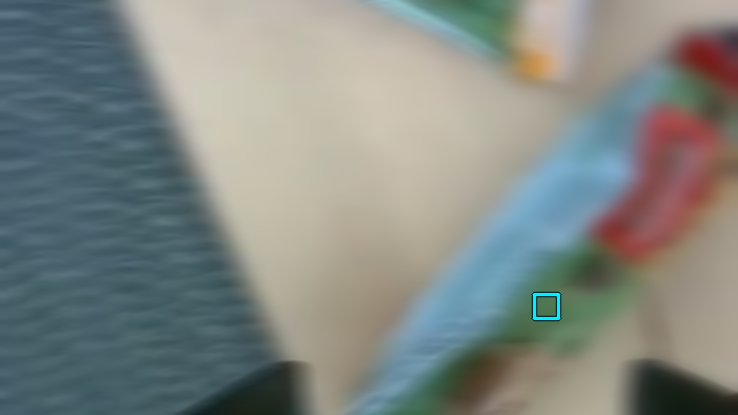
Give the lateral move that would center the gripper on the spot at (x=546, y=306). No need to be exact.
2 cm to the right.
